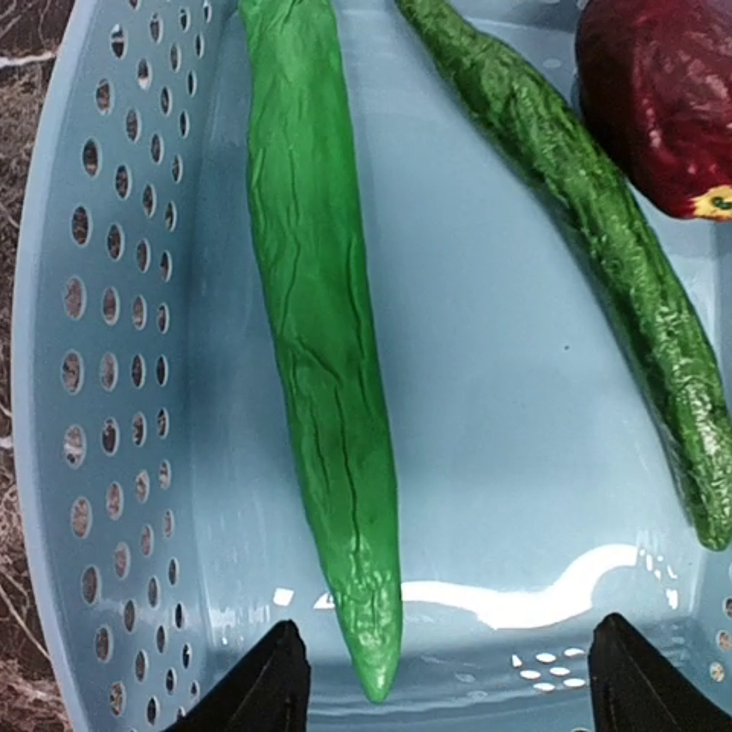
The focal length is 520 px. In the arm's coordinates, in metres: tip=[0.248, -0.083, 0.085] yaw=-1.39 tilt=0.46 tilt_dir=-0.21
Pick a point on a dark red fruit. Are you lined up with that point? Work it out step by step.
Dark red fruit: pixel (687, 87)
Spot straight below the gripper: (407, 536)
Offset right in the picture ≈ 0.068 m
Offset up in the picture ≈ 0.127 m
Picture right, in the arm's axes = (cos(yaw), sin(yaw)) = (cos(-1.39), sin(-1.39)) = (0.180, -0.984)
Picture up, in the arm's axes = (-sin(yaw), cos(yaw)) = (0.984, 0.180)
Move = offset right × picture right + offset up × picture up = 0.068 × (0.180, -0.984) + 0.127 × (0.984, 0.180) = (0.137, -0.044) m
Target = tip + move = (0.248, -0.083) + (0.137, -0.044) = (0.385, -0.127) m
Distance to move = √(0.137² + (-0.044)²) = 0.144 m
Lined up (within 0.02 m)? 0.144 ≥ 0.02, so no
